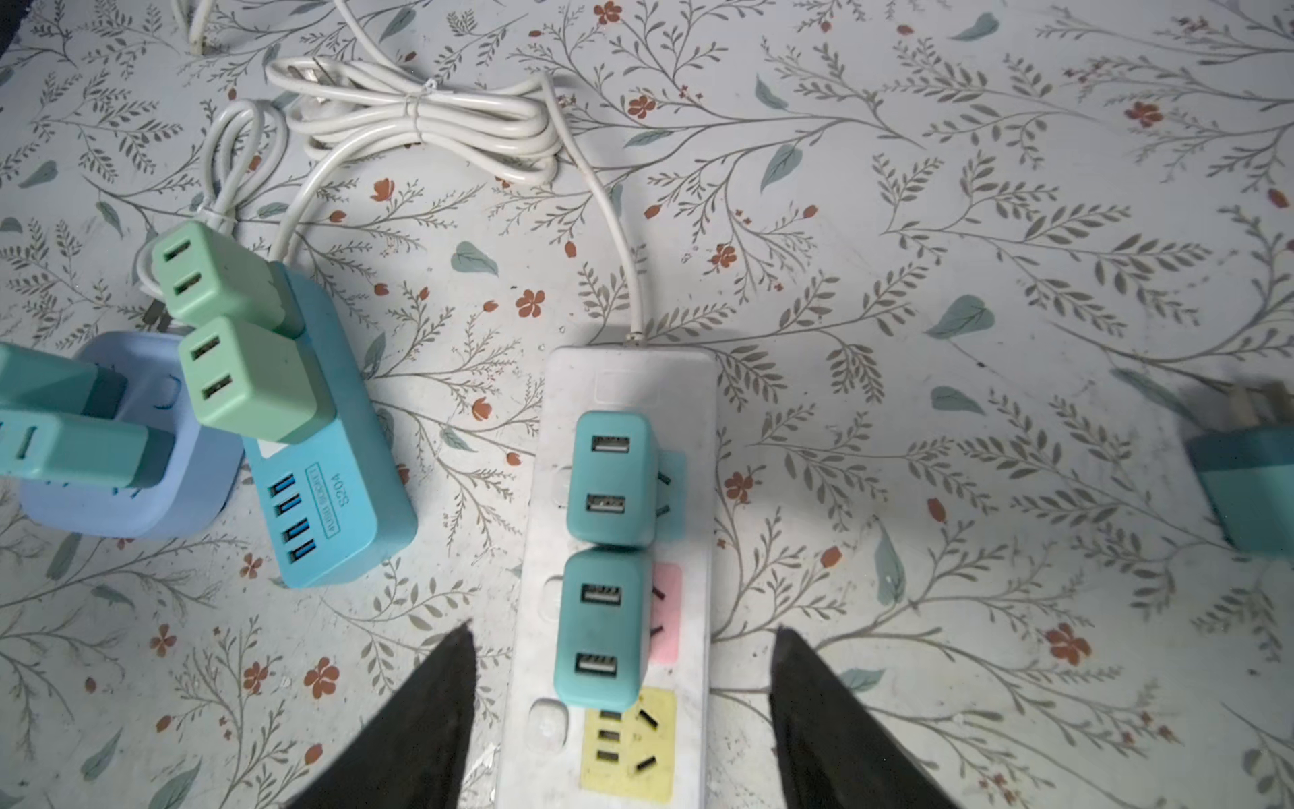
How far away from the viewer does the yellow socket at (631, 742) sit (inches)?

It's 6.6 in away.

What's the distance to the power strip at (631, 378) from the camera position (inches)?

It's roughly 8.0 in from the lens.

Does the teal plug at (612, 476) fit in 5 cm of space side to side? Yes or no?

Yes

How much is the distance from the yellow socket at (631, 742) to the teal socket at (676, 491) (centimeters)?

Straight line: 8.8 cm.

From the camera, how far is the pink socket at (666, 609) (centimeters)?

Roughly 17.7 cm.

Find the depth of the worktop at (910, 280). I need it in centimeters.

I'd say 22.7 cm.

